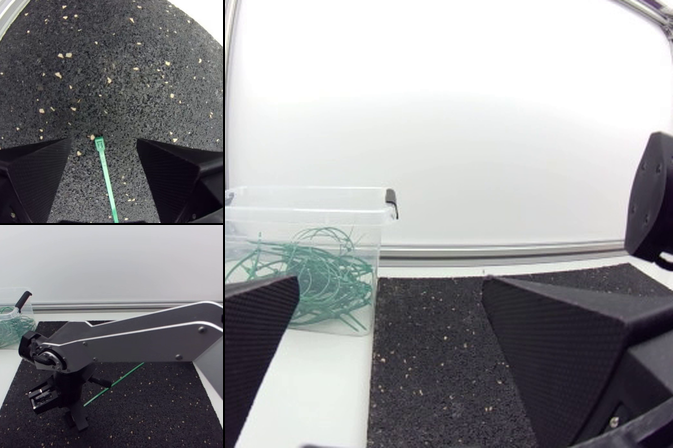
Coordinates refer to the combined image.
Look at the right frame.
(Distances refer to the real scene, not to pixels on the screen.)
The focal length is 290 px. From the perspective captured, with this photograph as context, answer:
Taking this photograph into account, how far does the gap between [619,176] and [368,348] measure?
0.76 metres

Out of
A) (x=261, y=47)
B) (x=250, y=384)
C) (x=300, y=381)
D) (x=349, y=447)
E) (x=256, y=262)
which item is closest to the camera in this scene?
(x=250, y=384)

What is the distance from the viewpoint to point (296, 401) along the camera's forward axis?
223mm

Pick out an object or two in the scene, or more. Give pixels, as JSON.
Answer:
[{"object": "bin", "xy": [299, 206]}]

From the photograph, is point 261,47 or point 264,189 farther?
point 261,47

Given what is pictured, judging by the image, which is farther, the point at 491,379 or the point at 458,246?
the point at 458,246

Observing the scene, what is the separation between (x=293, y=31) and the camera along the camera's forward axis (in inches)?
18.32

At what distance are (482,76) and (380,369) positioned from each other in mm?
583

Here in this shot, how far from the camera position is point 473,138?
0.61 metres

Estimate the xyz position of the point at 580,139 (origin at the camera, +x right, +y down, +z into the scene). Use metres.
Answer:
(0.343, -0.202, 0.673)

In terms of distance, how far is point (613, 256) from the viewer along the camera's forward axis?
2.398 ft

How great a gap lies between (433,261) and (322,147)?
33.5 centimetres

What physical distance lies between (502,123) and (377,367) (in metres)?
0.54

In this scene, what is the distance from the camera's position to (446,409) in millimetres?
241

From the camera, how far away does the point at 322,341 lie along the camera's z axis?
1.083 ft

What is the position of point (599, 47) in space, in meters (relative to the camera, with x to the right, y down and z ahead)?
(0.445, -0.462, 0.623)

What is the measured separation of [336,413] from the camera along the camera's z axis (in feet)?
0.73

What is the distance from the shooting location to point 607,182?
72.3cm
